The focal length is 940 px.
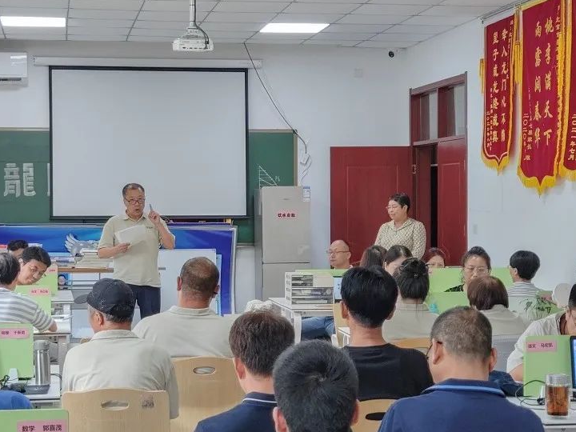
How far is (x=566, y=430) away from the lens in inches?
141

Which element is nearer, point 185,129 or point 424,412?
point 424,412

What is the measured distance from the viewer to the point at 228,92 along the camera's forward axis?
36.4 feet

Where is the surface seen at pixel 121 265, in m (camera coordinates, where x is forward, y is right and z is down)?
(7.64, -1.36, 0.40)

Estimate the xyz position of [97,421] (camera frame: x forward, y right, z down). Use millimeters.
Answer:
(3293, -673, 724)

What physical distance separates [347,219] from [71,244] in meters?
3.23

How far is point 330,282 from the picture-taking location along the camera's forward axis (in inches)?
283

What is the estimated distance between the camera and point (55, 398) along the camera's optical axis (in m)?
3.88

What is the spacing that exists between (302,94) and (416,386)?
8146 mm

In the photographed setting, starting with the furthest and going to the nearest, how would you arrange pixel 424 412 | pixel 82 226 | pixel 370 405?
1. pixel 82 226
2. pixel 370 405
3. pixel 424 412

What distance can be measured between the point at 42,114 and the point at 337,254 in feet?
14.4

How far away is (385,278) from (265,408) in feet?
4.15

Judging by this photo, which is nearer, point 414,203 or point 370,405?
point 370,405

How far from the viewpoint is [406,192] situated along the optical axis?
1124 cm

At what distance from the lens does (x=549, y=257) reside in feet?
26.5

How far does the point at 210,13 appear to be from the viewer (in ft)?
29.1

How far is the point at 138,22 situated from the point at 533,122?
392 cm

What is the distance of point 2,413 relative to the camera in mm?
2367

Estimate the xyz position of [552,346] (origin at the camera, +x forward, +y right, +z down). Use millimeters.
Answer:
(3969, 1101, 542)

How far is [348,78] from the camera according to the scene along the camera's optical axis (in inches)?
449

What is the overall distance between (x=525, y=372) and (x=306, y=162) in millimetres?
7490

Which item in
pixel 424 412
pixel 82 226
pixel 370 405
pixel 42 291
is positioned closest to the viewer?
pixel 424 412

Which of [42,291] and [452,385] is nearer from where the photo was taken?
[452,385]
